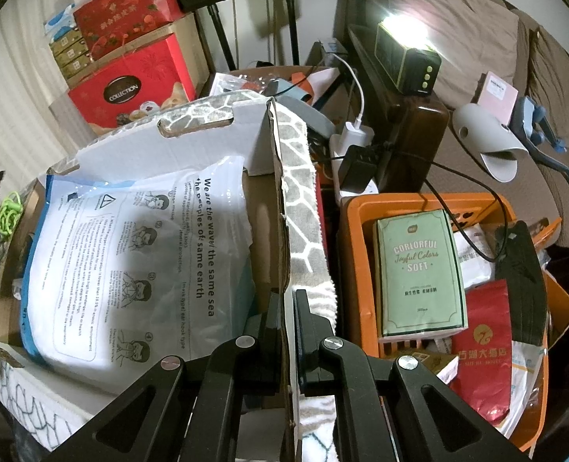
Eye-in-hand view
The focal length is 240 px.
Would you say the green pack at [420, 274] sits under 10 cm away from the camera? Reply YES or NO.
NO

Would you say the spot at pixel [152, 81] sits under 90 cm away from the camera? Reply YES or NO.
YES

Would you say the spot at pixel [426, 210] sits under 10 cm away from the camera? Reply YES or NO.
NO

Would you say the red box at [130, 89] sits under 24 cm away from the camera? Reply YES or NO.
NO

Would you say the spot at pixel [383, 184] sits under 86 cm away from the camera? Reply YES or NO.
YES

Would you say the spot at pixel [435, 339] sits under 40 cm away from the camera? Reply YES or NO.
YES

Along the viewing direction, how far away is the spot at pixel [443, 287]? Roughly is fine.
around 18 cm

